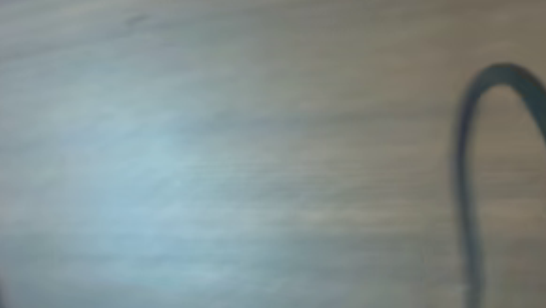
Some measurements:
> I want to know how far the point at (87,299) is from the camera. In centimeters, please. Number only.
32.9
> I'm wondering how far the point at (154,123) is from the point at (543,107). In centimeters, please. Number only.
19.3
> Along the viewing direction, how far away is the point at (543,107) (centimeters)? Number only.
24.6
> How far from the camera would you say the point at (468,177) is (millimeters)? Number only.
255
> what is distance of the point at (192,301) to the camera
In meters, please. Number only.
0.301
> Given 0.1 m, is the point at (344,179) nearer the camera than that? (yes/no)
No
